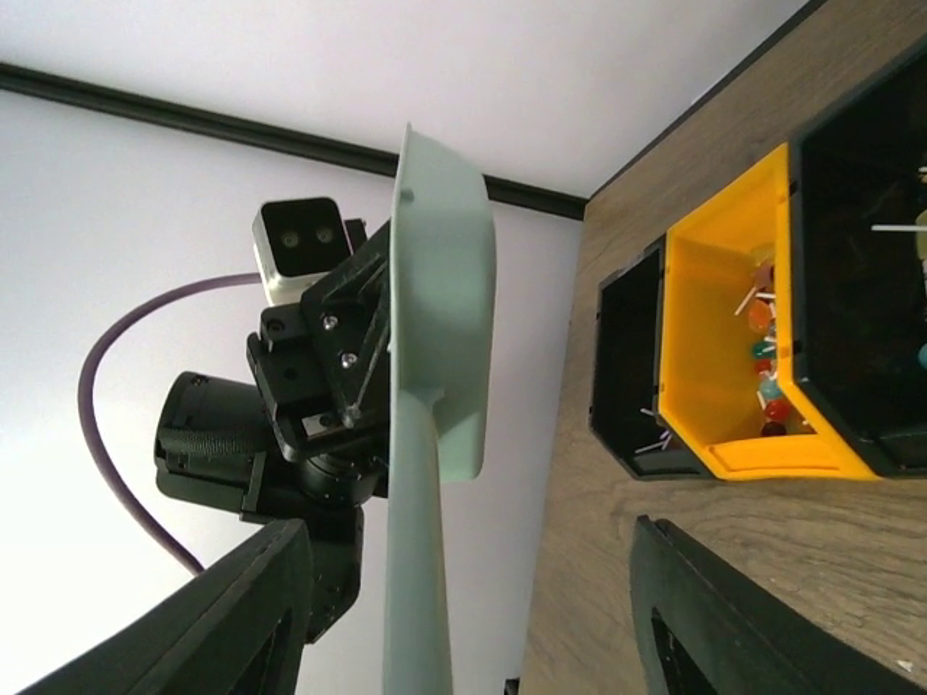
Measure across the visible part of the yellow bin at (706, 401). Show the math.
True size: about 18.2 cm
Edges: (703, 204), (776, 477)
Size in pixels = sqrt((776 - 703)^2 + (477 - 204)^2) = 283 px
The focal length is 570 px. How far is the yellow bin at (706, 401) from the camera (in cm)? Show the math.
Depth = focal length * true size / size in pixels = 570 * 18.2 / 283 = 36.7 cm
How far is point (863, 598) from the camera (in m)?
0.30
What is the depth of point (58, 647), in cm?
70.4
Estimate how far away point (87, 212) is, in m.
0.78
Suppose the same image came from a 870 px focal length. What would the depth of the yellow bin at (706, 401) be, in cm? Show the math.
Depth = focal length * true size / size in pixels = 870 * 18.2 / 283 = 56.0 cm
